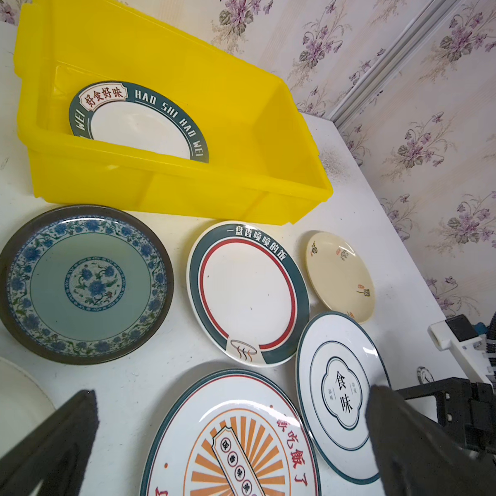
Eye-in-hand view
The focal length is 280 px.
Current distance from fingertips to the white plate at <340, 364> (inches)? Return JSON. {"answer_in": 13.6}
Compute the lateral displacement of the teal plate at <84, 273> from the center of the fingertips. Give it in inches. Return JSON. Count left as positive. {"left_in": 5.7}
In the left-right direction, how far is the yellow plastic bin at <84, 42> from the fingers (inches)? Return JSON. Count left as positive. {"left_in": 7.5}
